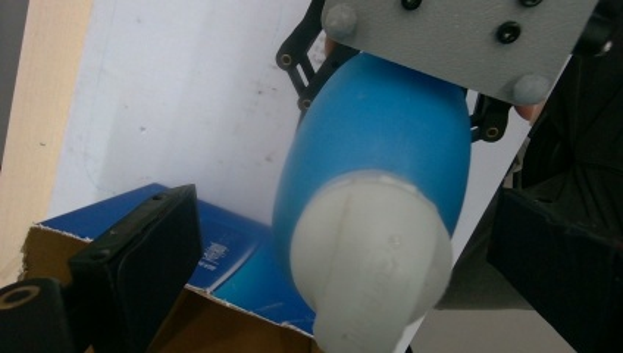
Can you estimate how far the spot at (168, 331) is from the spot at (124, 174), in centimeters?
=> 19.8 cm
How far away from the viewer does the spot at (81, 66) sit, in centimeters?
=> 36.8 cm
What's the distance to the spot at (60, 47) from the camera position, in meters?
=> 0.382 m
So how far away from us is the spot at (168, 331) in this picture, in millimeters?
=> 304 mm
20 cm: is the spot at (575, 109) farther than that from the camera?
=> Yes
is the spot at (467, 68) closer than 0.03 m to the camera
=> No
